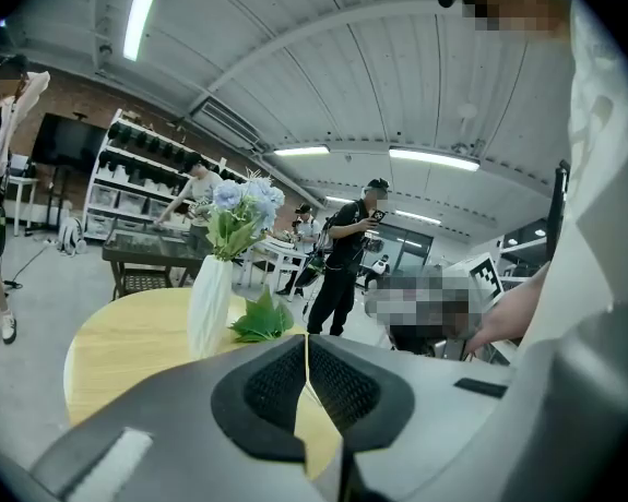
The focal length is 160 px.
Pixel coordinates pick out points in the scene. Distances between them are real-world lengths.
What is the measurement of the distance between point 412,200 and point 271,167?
3.686 meters

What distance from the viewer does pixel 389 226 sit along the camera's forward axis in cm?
509.3

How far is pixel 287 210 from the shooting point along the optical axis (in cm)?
513.4

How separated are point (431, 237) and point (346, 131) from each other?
4.028m

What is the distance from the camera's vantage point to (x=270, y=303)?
0.409 metres

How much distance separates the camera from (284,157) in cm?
392.6

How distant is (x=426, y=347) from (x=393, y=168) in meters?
3.587

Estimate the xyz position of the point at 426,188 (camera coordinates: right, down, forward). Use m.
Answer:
(2.449, -1.364, 3.131)

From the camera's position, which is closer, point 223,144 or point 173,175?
point 173,175

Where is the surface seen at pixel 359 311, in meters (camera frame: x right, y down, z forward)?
(0.949, 1.238, 3.227)

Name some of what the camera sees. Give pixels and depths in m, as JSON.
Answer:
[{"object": "vase", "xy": [210, 302], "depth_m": 0.234}]

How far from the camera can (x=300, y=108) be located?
2.097 m

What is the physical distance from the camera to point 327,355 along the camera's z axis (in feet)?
0.282

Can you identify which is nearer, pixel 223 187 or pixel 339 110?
pixel 223 187

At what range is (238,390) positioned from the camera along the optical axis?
0.065 meters

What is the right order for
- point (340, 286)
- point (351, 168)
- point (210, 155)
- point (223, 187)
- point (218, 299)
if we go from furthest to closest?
point (351, 168), point (210, 155), point (340, 286), point (218, 299), point (223, 187)

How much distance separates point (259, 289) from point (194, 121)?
352.2cm

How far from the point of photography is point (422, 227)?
465.8cm
